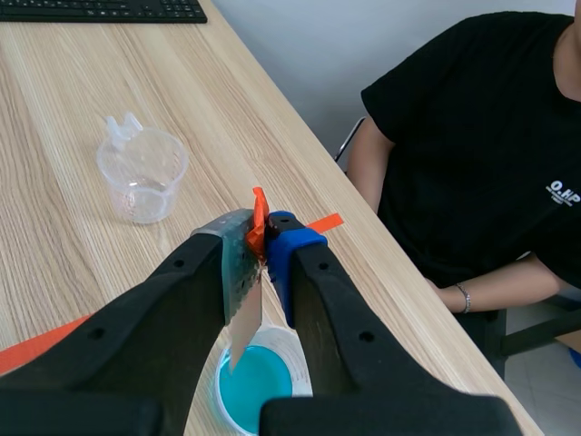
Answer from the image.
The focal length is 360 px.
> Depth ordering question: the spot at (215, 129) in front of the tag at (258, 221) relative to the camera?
No.
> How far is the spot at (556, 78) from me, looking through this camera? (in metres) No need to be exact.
About 0.51 metres.
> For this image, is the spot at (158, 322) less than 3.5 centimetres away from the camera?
No.
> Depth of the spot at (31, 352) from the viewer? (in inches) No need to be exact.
About 13 inches.
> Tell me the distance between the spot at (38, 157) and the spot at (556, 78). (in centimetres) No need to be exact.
About 72 centimetres.
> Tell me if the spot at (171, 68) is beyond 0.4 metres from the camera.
Yes.
